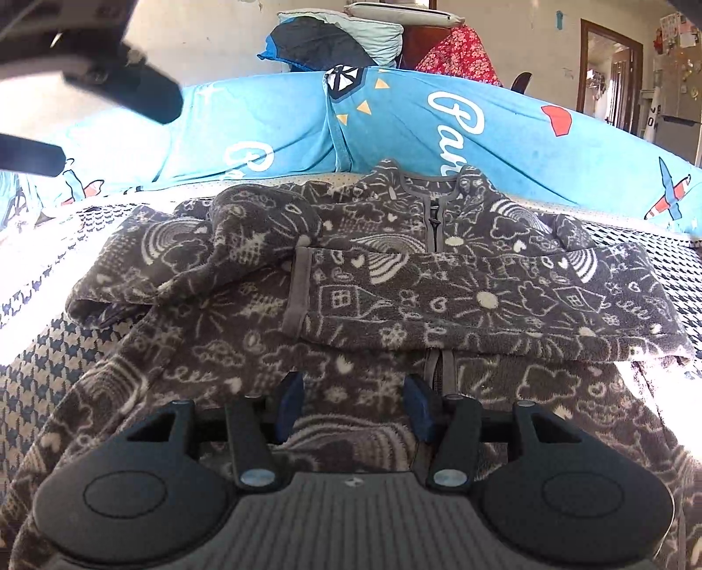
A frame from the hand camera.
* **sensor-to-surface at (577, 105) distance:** 255.5 centimetres
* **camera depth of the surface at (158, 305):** 18.2 centimetres
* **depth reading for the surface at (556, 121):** 36.6 centimetres
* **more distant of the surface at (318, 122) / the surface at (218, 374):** the surface at (318, 122)
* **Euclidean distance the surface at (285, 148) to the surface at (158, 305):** 31.2 centimetres
